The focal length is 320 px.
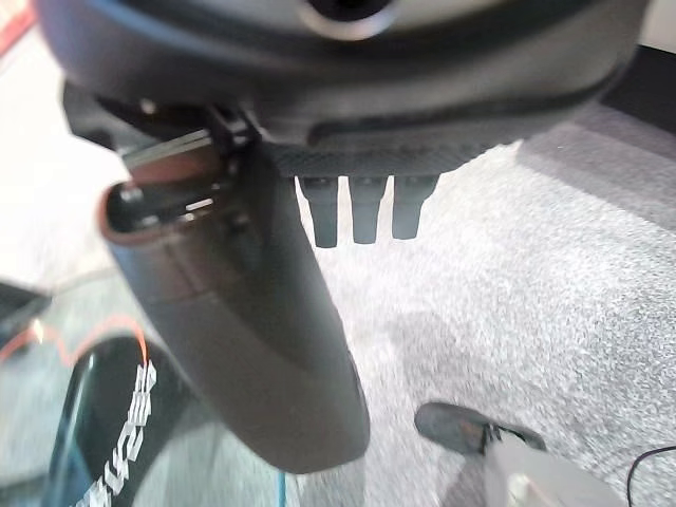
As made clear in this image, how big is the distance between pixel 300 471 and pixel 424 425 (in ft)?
1.605

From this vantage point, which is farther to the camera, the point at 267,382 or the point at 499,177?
the point at 499,177

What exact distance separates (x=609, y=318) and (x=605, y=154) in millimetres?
319

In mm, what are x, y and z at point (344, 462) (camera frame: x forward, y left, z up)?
(109, -2, -69)

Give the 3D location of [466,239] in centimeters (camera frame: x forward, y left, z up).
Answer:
(63.1, -25.5, 4.6)

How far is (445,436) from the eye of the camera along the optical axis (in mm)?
502

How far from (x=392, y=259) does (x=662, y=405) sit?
1.522 feet

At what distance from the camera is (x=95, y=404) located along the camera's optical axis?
1.205 feet

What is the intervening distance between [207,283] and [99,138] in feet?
0.108

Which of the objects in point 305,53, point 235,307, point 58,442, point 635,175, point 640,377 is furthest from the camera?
point 635,175

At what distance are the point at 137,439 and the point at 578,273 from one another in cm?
67.2

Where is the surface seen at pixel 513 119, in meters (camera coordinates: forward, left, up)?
(0.055, -0.030, 0.025)

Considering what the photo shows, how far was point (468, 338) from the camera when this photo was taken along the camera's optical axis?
0.560 m

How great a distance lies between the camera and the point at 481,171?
2.225 feet

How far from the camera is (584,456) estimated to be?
45.4cm

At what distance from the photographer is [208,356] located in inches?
2.86

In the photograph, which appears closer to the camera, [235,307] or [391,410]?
[235,307]

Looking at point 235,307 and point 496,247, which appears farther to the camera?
point 496,247

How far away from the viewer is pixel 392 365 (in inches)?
23.08

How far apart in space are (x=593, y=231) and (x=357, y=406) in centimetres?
63.9

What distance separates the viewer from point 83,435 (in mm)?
354

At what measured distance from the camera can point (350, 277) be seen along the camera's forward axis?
683 mm

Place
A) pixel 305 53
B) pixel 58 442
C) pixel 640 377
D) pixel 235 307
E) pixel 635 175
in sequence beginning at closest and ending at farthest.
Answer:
pixel 305 53 < pixel 235 307 < pixel 58 442 < pixel 640 377 < pixel 635 175
